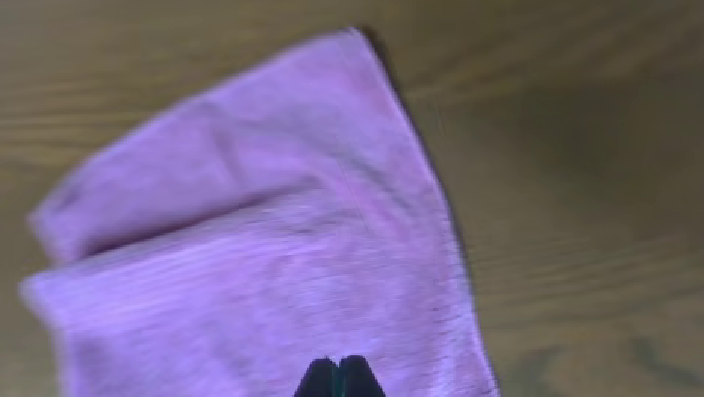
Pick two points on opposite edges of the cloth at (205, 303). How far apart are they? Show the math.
True size ≈ 30.2 cm
Endpoints: (58, 355), (449, 217)
Size in the image = √((449 - 58)² + (355 - 217)²) = 415 px
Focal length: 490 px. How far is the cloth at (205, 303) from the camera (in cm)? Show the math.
Distance = focal length × true size / size in the image = 490 × 30.2 / 415 = 35.7 cm
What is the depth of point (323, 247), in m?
0.348
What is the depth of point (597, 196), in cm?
33.4
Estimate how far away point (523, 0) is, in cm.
36.6
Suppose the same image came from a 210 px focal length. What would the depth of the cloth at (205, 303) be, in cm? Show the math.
Distance = focal length × true size / size in the image = 210 × 30.2 / 415 = 15.3 cm
